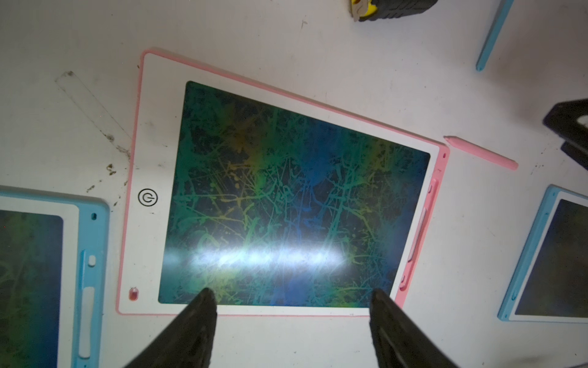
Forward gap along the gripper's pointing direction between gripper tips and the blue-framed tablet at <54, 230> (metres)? About 0.052 metres.
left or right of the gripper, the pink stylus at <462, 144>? Hmm, right.
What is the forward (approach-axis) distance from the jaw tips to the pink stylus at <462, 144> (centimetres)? 15.8 centimetres or so.
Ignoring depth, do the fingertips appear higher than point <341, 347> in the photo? Yes.
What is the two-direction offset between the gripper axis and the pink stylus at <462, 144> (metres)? The gripper should go 0.188 metres right and 0.020 metres up.
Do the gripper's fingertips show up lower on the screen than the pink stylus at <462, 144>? Yes.
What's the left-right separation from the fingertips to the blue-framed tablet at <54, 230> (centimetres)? It comes to 16.8 centimetres left.
